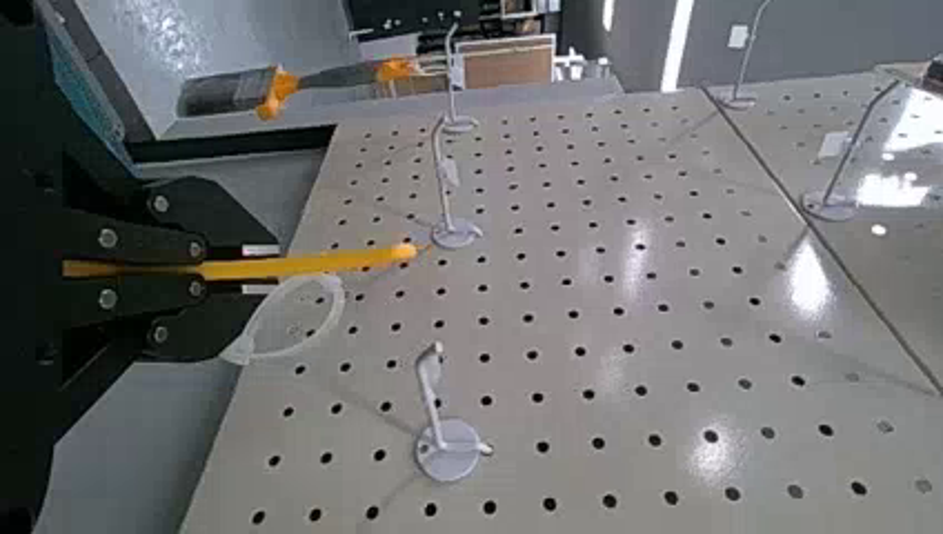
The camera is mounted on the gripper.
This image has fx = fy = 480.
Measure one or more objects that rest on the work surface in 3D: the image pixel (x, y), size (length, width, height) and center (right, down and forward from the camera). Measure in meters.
1. white hook stand: [448, 450], [0.038, 0.032, 0.081], [-0.015, 0.070, 0.225] m

